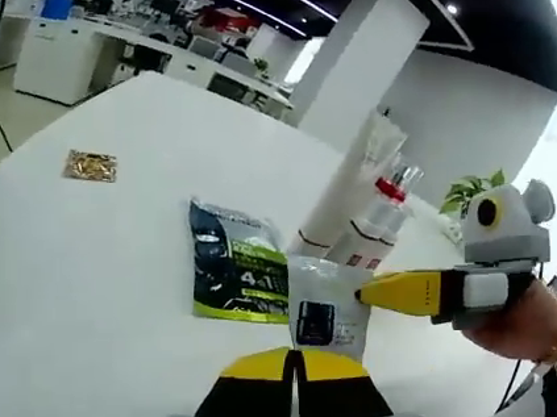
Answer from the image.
Pixel [102, 55] sits 195 cm from the camera.
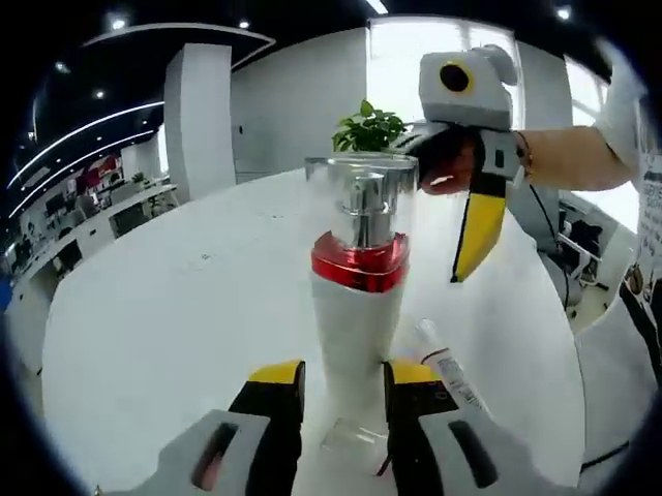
Pixel [432, 122] sits 15 cm from the camera.
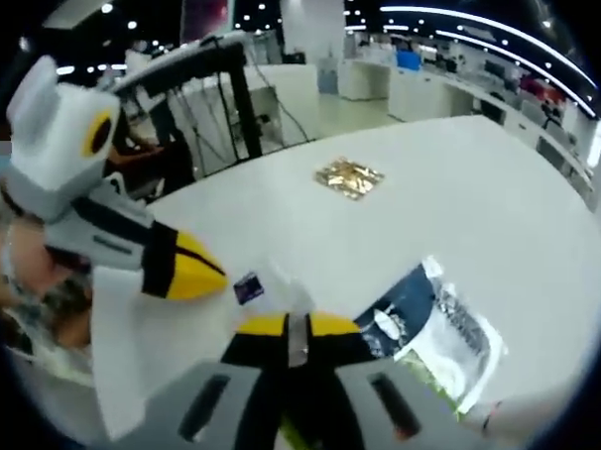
Pixel [454, 174] sits 22 cm from the camera.
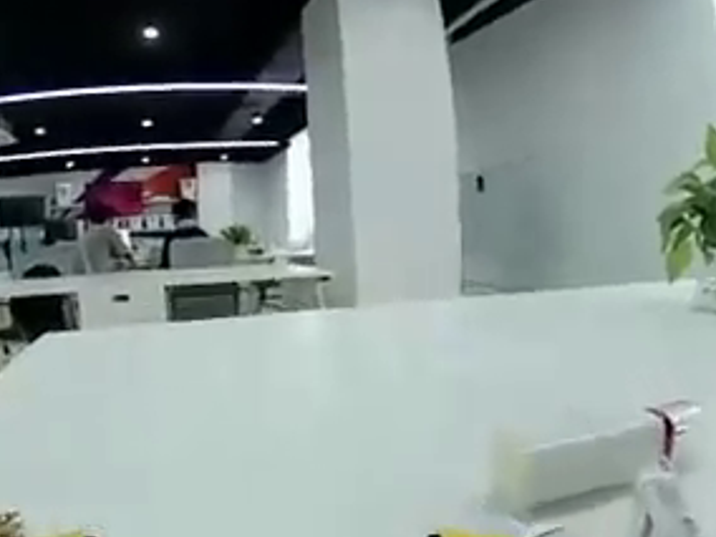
Pixel [218, 137] sits 489 cm from the camera.
